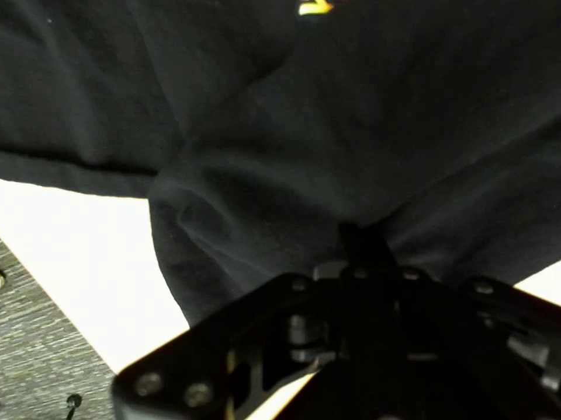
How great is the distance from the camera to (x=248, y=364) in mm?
99

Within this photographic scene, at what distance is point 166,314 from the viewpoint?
0.301 m

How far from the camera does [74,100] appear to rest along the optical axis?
0.677 ft

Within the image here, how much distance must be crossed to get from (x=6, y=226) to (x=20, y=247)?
1.7 cm

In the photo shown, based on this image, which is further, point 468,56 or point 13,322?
point 13,322

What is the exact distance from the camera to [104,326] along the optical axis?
0.315 metres

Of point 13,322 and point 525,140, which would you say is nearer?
point 525,140

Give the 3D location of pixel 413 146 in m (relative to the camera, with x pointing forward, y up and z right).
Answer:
(0.176, 0.026, 0.055)

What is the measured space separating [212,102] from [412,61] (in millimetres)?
89

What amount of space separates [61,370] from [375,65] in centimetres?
248.2

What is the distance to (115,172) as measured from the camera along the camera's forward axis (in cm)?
23.0

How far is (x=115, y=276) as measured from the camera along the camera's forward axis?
0.928 ft

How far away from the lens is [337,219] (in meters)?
0.183

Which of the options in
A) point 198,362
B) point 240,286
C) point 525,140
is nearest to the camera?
point 198,362

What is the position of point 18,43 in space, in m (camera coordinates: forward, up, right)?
(0.195, 0.075, -0.118)

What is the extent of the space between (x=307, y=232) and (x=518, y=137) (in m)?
0.094

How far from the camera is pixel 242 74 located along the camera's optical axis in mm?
191

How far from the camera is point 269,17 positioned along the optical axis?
179 mm

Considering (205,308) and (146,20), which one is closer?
(146,20)

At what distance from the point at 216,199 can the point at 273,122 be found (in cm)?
4.2

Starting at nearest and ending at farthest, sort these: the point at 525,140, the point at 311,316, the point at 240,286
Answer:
1. the point at 311,316
2. the point at 525,140
3. the point at 240,286

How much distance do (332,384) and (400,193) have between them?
0.346 feet

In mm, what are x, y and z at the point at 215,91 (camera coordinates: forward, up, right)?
(194, 53, -29)
